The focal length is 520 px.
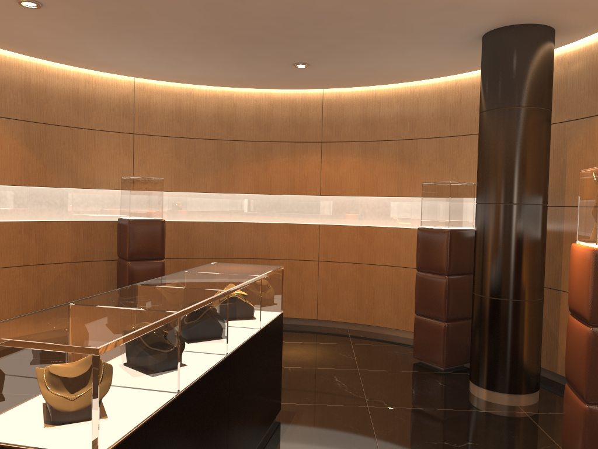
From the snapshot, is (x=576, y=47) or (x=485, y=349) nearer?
(x=485, y=349)

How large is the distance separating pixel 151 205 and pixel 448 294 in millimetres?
3544

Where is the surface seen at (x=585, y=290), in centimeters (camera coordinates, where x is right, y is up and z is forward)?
(179, -41, 324)

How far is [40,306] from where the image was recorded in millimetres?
6158

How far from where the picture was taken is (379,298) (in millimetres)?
6984

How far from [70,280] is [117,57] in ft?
9.05

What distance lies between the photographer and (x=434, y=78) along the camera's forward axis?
20.9ft

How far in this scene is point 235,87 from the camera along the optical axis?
23.8 feet

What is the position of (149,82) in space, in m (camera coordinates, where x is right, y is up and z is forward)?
(-1.99, 1.89, 6.91)

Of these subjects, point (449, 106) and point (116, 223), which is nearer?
point (449, 106)

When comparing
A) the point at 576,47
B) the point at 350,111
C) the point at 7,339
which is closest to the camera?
the point at 7,339

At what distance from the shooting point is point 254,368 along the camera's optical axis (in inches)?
135

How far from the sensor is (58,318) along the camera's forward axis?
7.01ft

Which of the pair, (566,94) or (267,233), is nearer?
(566,94)

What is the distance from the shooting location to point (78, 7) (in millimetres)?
4306

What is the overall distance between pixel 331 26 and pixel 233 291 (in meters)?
2.76

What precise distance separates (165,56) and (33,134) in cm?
183

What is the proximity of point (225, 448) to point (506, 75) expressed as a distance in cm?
373

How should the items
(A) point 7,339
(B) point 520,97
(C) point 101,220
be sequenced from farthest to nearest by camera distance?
(C) point 101,220, (B) point 520,97, (A) point 7,339

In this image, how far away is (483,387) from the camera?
4678 millimetres

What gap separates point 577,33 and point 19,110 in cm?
581

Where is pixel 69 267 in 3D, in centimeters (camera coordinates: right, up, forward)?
(-284, -53, 640)

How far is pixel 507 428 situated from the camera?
4071 mm
